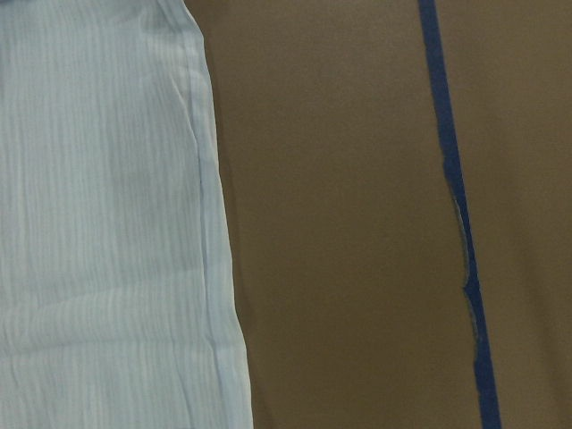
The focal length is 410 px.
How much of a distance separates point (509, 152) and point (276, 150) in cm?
13.4

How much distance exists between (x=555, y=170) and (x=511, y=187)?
2.6 centimetres

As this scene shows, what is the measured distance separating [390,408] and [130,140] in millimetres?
221

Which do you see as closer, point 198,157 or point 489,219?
point 489,219

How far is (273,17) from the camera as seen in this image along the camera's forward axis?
261 millimetres

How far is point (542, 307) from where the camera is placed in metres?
0.225

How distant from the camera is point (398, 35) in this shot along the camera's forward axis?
250mm

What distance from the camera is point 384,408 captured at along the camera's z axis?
0.750ft

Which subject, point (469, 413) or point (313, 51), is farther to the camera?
point (313, 51)

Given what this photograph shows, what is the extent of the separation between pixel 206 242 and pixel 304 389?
10.2 cm

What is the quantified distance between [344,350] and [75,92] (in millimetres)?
233

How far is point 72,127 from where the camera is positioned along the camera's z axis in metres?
0.266

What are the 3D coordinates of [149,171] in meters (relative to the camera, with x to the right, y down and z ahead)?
(-0.086, -0.026, 0.257)

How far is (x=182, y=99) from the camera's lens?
10.21 inches

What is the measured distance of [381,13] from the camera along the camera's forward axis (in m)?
0.253

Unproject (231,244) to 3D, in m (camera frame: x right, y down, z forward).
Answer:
(-0.033, 0.019, 0.248)

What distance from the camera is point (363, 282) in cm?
23.7

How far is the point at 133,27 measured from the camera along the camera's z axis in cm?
26.8

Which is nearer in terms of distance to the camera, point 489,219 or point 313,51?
point 489,219

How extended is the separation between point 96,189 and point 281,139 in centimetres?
12.0

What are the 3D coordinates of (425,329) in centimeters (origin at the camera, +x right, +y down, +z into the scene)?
(7.7, 6.5, 23.0)
